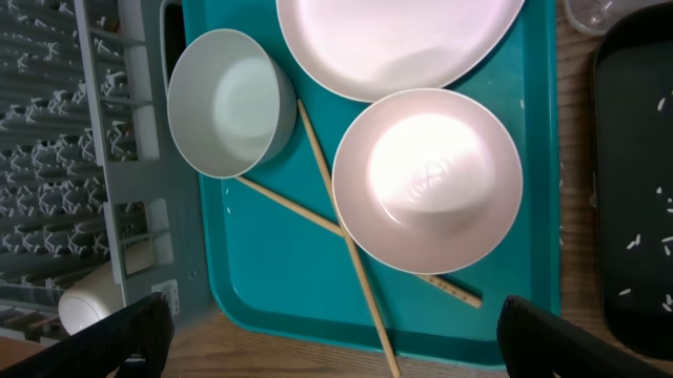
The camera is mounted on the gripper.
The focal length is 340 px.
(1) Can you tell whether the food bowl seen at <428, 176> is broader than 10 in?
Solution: No.
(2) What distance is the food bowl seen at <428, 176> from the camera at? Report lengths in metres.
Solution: 0.258
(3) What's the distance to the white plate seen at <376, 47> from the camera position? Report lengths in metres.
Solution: 0.265
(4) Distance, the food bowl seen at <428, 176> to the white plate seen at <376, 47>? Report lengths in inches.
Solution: 4.2
